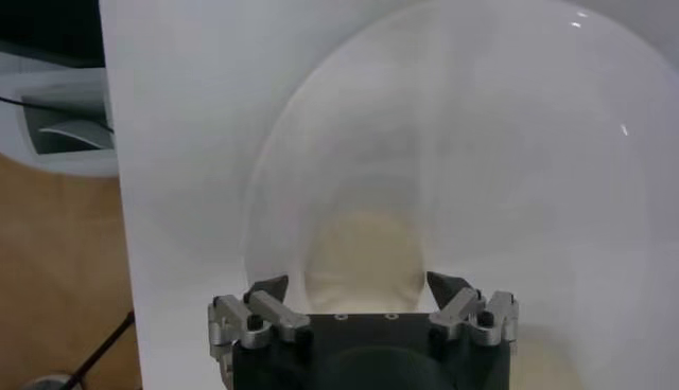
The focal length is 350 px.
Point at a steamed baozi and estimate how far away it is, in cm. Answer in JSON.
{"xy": [363, 262], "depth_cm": 23.1}
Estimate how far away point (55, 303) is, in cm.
97.2
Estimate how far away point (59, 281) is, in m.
0.967
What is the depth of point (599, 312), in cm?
24.2
